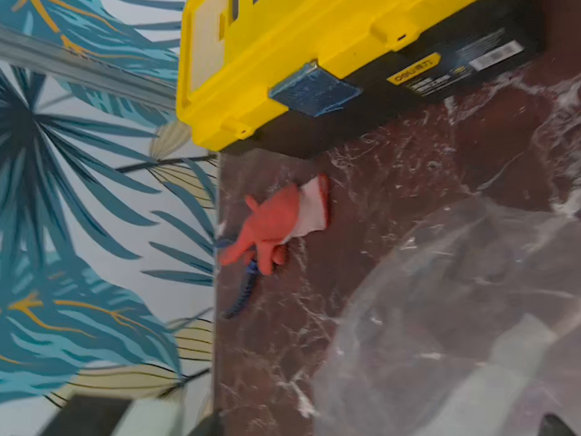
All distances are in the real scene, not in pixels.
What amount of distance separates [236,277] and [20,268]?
0.932 ft

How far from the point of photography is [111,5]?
62.6 centimetres

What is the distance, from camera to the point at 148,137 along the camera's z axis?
802mm

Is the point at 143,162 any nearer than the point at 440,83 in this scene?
No

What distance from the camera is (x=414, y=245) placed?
1.360ft

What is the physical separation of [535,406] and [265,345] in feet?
1.208

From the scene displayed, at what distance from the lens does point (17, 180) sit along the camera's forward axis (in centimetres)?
67.8

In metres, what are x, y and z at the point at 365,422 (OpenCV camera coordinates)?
(0.082, 0.200, 0.439)

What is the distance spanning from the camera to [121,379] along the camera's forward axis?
0.711 m

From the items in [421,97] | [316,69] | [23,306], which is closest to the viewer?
[316,69]

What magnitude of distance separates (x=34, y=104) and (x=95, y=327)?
0.323 meters

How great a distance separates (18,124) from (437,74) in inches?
24.23

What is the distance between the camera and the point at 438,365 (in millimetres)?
377

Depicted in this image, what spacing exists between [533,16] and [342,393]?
0.400m

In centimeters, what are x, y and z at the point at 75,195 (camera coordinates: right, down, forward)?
(-31.5, -3.5, 71.8)

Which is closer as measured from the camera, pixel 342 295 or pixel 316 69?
pixel 316 69

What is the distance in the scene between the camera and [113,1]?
0.618 metres

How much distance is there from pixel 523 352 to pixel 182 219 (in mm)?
632

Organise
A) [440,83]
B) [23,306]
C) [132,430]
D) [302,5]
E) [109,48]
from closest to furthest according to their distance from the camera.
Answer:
[132,430], [302,5], [440,83], [23,306], [109,48]

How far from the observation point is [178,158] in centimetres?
82.9

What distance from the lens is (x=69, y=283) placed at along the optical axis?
0.693m

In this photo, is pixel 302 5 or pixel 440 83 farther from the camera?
pixel 440 83

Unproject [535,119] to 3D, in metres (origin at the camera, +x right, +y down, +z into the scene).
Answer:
(0.214, -0.080, 0.324)
